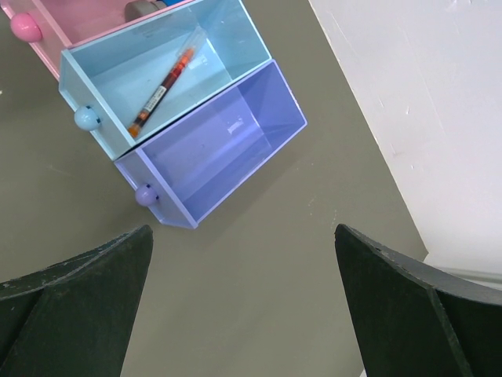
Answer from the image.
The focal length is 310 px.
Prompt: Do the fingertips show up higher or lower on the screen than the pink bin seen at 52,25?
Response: lower

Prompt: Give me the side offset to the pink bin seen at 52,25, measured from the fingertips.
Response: left: 12.6 centimeters

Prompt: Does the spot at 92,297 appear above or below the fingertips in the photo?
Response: below

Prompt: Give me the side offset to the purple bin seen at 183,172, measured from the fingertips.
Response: left: 6.4 centimeters

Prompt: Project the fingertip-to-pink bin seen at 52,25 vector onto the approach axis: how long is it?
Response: 13.1 centimeters

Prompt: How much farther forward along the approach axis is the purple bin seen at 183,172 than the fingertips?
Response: 13.6 centimeters

